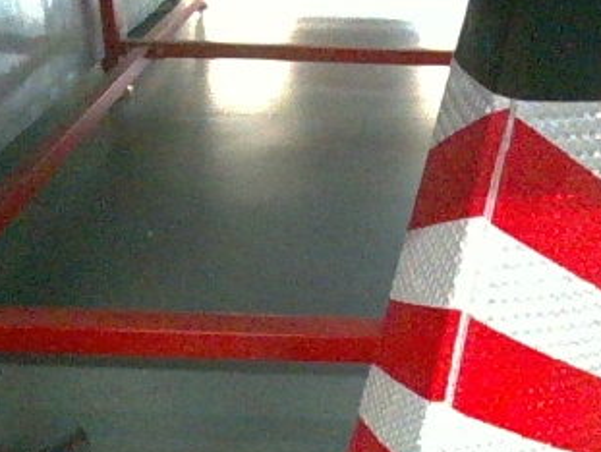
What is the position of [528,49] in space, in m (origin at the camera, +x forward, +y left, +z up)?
(0.448, -0.130, 0.100)

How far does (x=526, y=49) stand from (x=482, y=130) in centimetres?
5.3

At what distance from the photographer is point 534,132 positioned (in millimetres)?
460

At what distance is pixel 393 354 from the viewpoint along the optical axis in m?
0.594

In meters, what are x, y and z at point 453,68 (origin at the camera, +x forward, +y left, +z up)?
(0.520, -0.100, 0.103)

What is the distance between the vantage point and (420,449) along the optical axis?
54.0cm

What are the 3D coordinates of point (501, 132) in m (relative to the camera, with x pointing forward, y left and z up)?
(0.462, -0.119, 0.055)

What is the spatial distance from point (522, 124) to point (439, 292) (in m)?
0.126

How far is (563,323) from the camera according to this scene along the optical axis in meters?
0.505

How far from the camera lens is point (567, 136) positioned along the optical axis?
1.522 ft

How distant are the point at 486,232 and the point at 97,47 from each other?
1.896 meters

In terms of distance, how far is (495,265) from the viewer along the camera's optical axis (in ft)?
1.589

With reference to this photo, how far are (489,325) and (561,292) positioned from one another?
5.1 centimetres

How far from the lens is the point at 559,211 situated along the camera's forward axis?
18.84 inches

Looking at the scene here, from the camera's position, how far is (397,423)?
0.578m

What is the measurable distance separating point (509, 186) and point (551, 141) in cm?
3.6

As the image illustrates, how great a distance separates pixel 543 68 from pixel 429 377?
21.5cm

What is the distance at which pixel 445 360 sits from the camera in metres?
0.512
